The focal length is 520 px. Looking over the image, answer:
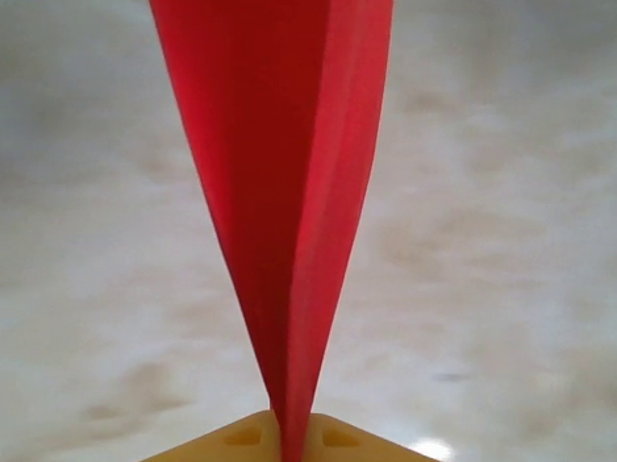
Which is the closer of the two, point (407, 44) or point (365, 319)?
point (365, 319)

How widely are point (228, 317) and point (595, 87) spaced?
26.8 centimetres

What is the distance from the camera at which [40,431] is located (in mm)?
218

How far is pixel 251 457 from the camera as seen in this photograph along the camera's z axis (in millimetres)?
71

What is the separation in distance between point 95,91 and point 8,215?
0.070m

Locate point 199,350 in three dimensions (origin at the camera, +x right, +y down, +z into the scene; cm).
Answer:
(-5.2, 5.7, 24.2)

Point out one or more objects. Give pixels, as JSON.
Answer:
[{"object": "paper", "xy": [283, 127]}]

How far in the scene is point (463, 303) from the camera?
28.6cm

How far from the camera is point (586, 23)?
1.099ft

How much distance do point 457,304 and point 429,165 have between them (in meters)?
0.078

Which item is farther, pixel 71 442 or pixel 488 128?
pixel 488 128

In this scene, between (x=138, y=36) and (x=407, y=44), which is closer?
(x=138, y=36)

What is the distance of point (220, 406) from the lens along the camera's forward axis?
0.242m

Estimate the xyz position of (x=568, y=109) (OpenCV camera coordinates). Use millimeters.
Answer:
(159, -74, 323)

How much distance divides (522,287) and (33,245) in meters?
0.257

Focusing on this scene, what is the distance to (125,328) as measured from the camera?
9.20 inches

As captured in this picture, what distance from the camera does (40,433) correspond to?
0.715 feet

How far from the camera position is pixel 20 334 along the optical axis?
0.724 ft
